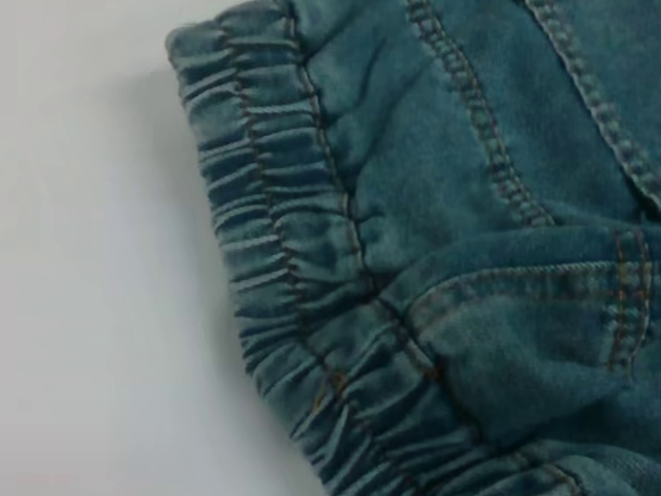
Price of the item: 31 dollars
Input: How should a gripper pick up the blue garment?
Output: Pinch a thick fold of the fabric firmly and lift it slowly so it doesn't slip.
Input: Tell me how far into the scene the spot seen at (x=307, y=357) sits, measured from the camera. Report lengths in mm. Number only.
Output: 257
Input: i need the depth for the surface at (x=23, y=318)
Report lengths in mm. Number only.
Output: 273
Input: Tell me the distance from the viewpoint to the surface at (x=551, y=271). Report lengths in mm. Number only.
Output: 262
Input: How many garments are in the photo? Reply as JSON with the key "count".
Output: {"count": 1}
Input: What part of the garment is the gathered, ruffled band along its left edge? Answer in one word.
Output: Waistband
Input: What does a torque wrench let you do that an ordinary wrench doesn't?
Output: It lets you tighten a bolt to a specific set torque.
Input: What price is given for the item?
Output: 31 dollars
